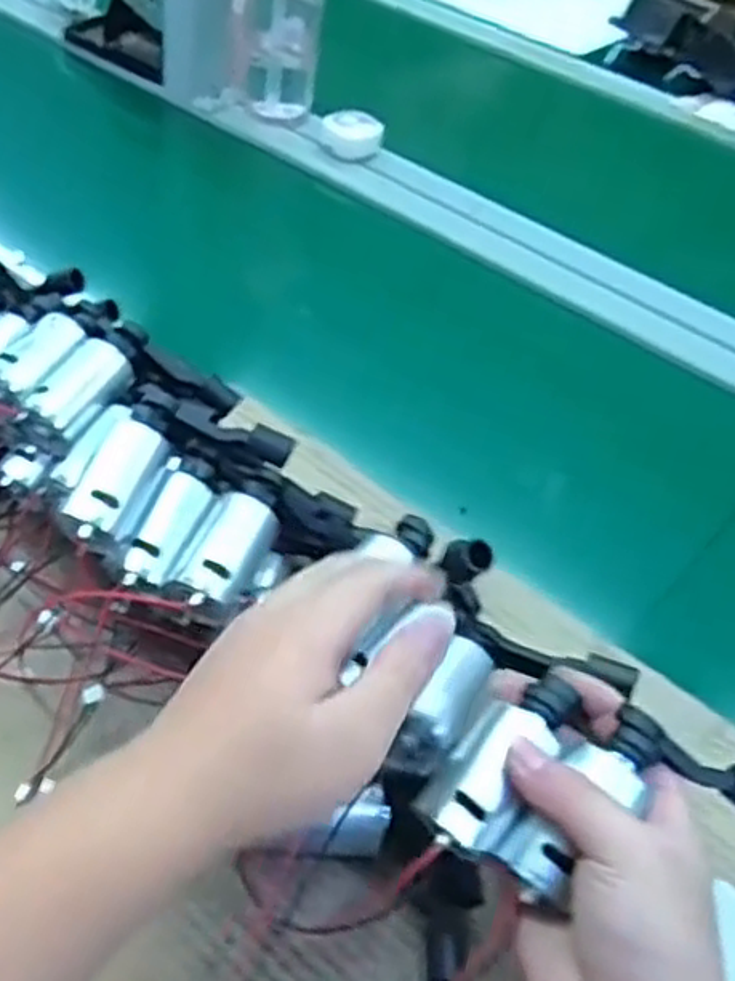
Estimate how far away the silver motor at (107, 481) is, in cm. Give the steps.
Opposite edges: (156, 415), (72, 534)
Physical size ≈ 7.0 cm
Size in pixels = √((156 − 72)² + (534 − 415)²) = 146 px
Focal length ≈ 980 px
Depth = focal length × physical size / size in pixels = 980 × 7.0 / 146 = 47.0 cm
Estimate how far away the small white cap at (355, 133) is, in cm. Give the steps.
Opposite edges: (317, 135), (384, 135)
Physical size ≈ 6.4 cm
Size in pixels = 384 − 317 = 67 px
Depth = focal length × physical size / size in pixels = 980 × 6.4 / 67 = 93.6 cm
